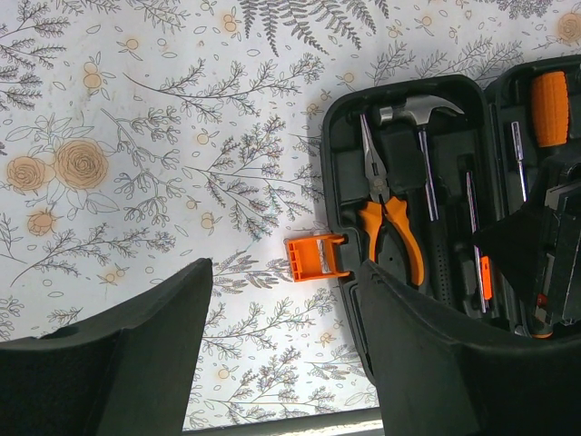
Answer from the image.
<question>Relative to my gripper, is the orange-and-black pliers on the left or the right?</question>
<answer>right</answer>
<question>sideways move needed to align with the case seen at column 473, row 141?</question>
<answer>155 millimetres to the right</answer>
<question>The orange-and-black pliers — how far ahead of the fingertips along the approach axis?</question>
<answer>about 116 millimetres</answer>
